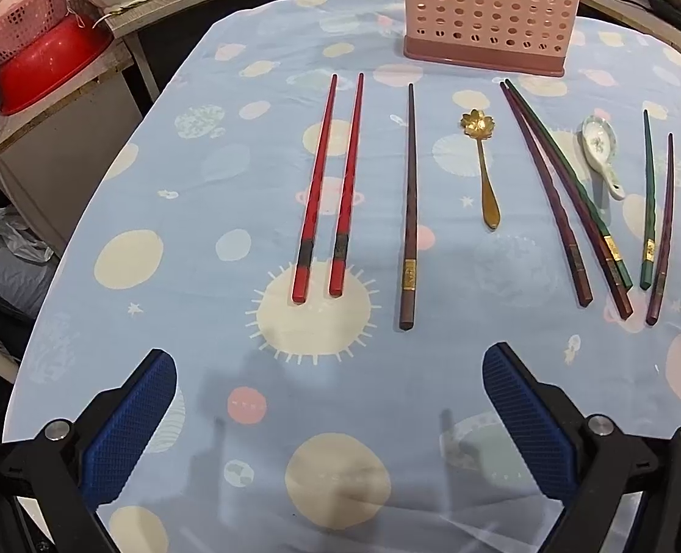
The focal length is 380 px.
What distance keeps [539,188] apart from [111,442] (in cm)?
27.7

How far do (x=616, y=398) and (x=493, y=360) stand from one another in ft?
0.394

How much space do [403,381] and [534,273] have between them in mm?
103

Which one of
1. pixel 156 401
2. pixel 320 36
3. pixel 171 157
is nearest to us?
pixel 156 401

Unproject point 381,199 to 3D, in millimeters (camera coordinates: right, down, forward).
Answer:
(28, -51, 245)

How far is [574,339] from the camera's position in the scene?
0.179 meters

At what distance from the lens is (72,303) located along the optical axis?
215 mm

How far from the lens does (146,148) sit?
0.993ft

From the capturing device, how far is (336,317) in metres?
0.202

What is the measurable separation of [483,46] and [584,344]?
305 mm

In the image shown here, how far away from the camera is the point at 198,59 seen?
15.67 inches

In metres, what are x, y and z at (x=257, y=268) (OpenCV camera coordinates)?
(-0.050, -0.004, 0.224)

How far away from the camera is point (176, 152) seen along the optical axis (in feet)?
0.967

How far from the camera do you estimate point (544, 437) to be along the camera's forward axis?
0.243ft

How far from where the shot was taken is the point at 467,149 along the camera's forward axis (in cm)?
26.6

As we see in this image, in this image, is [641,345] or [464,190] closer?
[641,345]

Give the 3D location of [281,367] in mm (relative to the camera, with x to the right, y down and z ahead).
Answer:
(-30, 47, 188)

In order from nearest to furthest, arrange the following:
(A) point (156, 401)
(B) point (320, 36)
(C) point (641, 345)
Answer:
(A) point (156, 401)
(C) point (641, 345)
(B) point (320, 36)

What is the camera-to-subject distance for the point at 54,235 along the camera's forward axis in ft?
2.052

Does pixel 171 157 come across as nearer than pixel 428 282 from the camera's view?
No

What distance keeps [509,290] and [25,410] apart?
31.5cm

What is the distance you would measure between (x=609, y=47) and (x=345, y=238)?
485 millimetres
